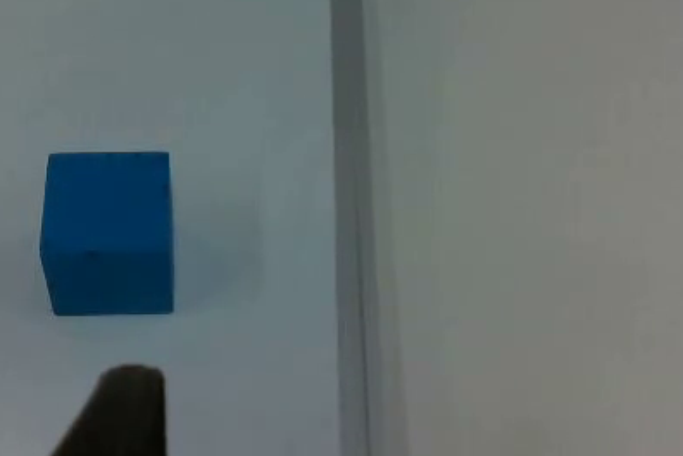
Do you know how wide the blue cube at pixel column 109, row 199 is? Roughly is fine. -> My estimate is 49 mm.
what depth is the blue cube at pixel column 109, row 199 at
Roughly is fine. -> 403 mm.
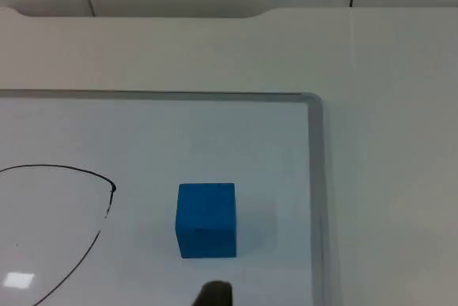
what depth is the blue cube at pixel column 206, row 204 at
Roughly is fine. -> 404 mm.
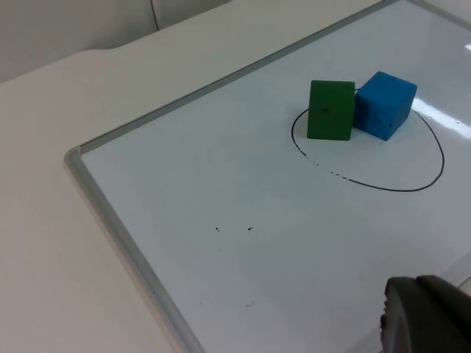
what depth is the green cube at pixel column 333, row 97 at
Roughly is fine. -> 505 mm.
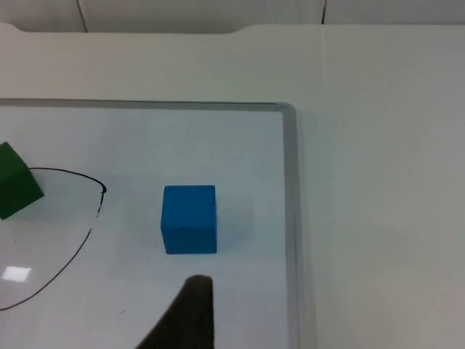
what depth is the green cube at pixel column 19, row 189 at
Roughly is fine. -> 459 mm.
